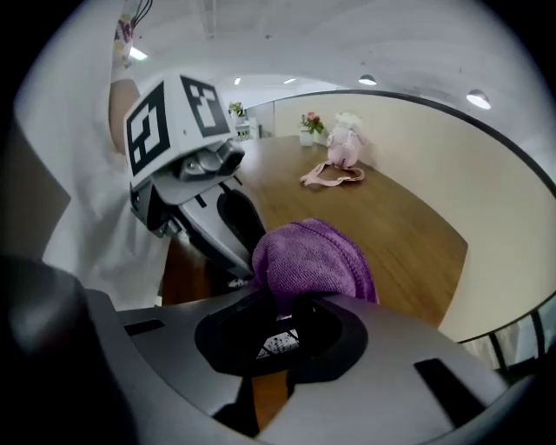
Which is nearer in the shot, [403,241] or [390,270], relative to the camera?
[390,270]

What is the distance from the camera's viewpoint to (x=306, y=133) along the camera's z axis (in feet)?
1.76

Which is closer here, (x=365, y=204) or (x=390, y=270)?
(x=390, y=270)

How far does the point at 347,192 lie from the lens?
285 mm

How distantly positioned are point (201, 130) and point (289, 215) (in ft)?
0.58

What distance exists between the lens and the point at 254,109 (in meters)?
1.55

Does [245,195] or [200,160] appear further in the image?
[245,195]

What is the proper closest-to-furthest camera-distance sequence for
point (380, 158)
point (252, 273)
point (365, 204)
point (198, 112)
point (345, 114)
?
point (198, 112) → point (252, 273) → point (365, 204) → point (345, 114) → point (380, 158)

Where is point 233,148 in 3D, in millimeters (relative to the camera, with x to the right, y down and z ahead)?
(-49, -69, 110)

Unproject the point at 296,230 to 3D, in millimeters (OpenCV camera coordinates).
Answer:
(10, 8, 111)

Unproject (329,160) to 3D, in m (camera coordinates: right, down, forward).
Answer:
(0.151, -0.204, 0.407)

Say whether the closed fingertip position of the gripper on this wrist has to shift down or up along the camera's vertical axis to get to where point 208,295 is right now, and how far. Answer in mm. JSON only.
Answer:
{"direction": "down", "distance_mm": 35}

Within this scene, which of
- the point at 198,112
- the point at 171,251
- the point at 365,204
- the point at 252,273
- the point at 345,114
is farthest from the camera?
the point at 345,114

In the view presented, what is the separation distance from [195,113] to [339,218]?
23.6 centimetres

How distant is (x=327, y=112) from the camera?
1.668 feet

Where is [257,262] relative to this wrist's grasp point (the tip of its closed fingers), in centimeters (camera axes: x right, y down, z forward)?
(-1.7, -1.7, 0.4)

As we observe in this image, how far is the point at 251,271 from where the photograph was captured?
4.57 inches

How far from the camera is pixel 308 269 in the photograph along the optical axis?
85 millimetres

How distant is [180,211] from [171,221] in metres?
0.05

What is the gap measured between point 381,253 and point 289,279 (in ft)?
0.55

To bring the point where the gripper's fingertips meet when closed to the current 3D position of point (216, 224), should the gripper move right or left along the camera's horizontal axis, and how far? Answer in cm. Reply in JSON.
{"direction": "left", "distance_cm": 5.0}

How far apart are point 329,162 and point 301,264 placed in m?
0.41

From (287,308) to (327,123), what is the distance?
0.73 m

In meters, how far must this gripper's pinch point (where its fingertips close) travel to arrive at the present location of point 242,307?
0.04

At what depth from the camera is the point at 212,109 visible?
0.09 m

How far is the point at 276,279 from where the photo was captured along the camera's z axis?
88mm

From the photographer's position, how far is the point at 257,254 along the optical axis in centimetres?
11.1
